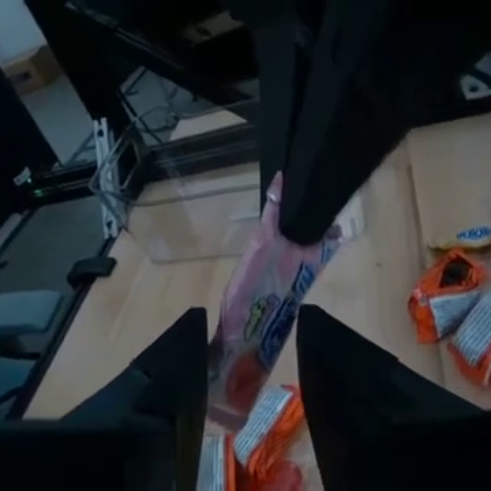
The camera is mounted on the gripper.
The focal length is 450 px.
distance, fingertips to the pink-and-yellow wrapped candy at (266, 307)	0.3 inches.
